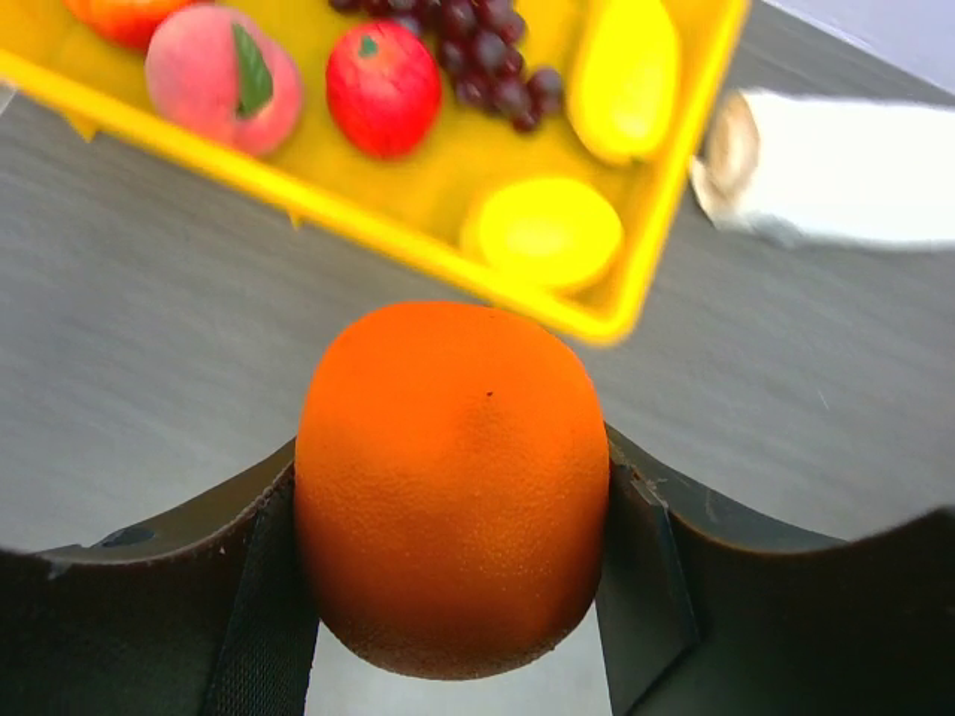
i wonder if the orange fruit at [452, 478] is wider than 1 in Yep.
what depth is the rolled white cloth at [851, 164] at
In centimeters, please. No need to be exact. 33 cm.
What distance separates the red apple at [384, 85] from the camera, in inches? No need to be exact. 12 in.
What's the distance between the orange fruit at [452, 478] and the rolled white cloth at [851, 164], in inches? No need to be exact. 14 in.
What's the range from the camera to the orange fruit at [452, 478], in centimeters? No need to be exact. 9 cm.
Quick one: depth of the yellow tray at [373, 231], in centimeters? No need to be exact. 29 cm.
